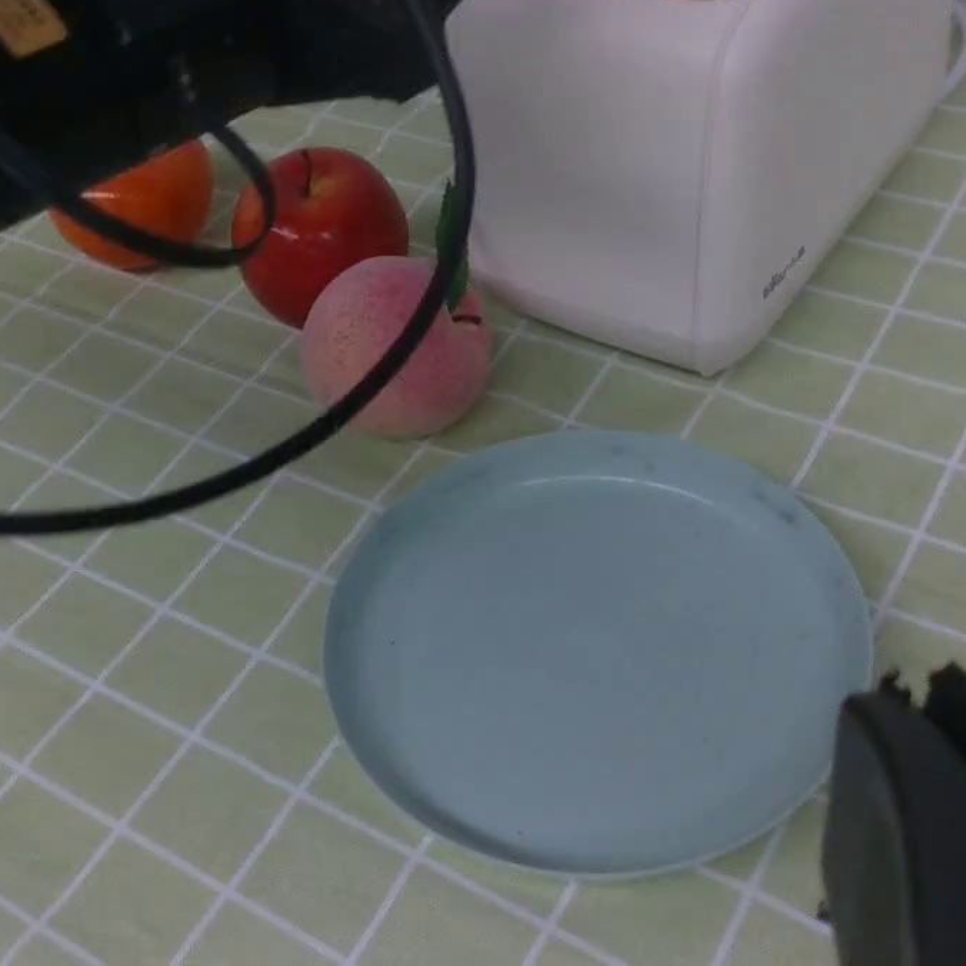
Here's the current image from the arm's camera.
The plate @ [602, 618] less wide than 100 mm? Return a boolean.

false

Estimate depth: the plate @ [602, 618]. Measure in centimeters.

~46.8 cm

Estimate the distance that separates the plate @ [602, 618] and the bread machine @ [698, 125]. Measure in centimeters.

~17.6 cm

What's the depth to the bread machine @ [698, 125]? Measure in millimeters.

~446 mm

